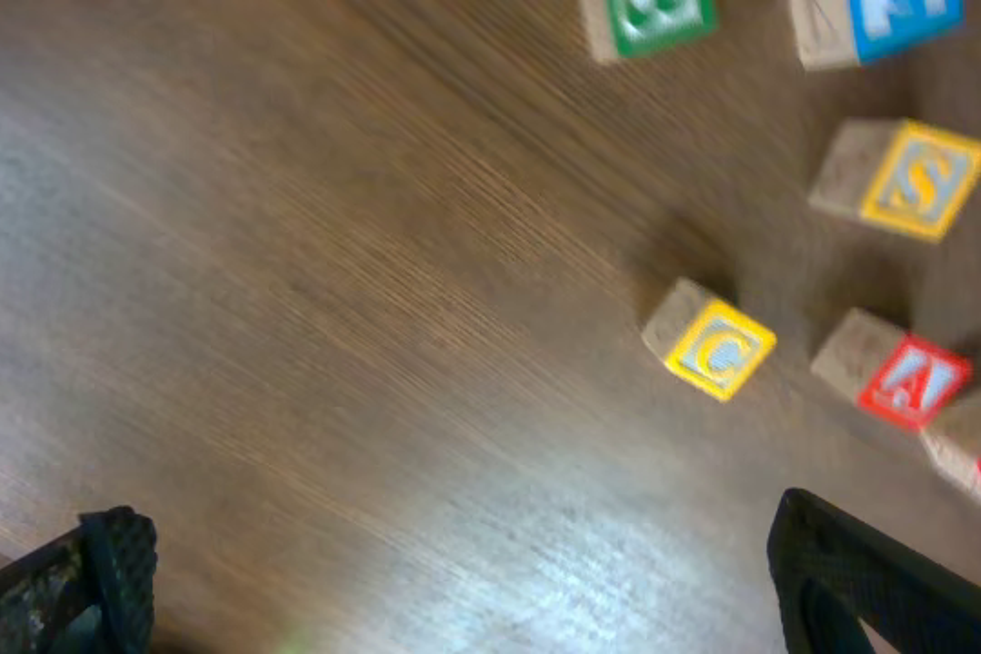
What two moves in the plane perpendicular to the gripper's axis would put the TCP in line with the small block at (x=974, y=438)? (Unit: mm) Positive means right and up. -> 210, -69
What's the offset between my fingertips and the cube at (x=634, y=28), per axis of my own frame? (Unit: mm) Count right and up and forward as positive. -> 57, 76, 125
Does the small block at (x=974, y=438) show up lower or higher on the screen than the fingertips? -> higher
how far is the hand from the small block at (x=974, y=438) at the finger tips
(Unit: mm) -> 251
